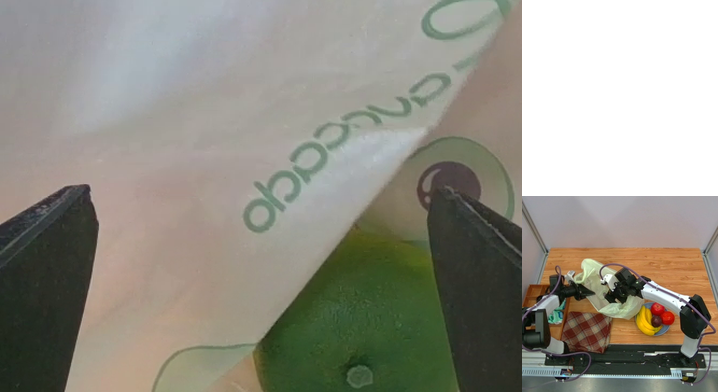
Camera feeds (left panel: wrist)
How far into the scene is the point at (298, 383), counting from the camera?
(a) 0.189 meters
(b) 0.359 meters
a
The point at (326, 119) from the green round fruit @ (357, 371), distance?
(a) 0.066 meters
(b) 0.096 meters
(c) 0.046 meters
a
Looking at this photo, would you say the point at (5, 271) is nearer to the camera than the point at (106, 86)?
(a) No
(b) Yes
b
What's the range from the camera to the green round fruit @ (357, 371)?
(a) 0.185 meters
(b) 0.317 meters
a
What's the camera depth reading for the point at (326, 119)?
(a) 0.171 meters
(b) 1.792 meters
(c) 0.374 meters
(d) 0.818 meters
a
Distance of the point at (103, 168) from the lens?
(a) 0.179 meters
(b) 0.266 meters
a
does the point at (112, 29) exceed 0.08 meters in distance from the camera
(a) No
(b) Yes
b
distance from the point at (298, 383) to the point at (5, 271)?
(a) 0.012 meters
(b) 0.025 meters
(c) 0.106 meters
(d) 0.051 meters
c
